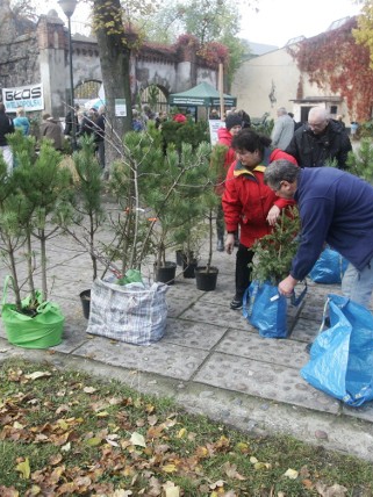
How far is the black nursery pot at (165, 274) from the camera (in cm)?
566.4
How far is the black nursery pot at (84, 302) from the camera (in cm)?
459.8
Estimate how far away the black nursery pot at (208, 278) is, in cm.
539.8
